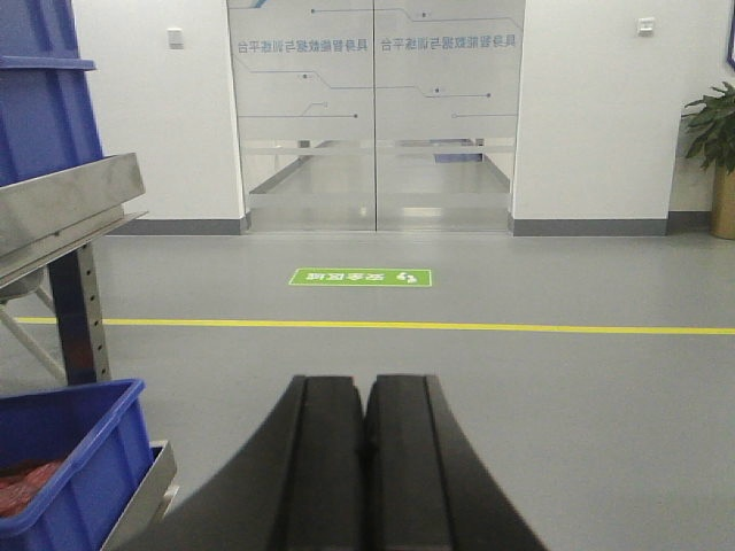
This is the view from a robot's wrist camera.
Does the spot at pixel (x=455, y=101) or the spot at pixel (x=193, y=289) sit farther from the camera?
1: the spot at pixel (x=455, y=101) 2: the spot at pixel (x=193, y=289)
1
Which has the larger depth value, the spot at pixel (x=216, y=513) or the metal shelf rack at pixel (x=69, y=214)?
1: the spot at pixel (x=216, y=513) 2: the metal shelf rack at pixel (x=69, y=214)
2
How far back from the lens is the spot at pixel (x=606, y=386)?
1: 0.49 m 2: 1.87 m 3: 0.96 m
2
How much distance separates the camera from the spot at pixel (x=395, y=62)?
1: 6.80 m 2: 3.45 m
2
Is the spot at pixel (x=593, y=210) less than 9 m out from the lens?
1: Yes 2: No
1
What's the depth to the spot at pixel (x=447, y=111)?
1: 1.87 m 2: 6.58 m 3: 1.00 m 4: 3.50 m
4
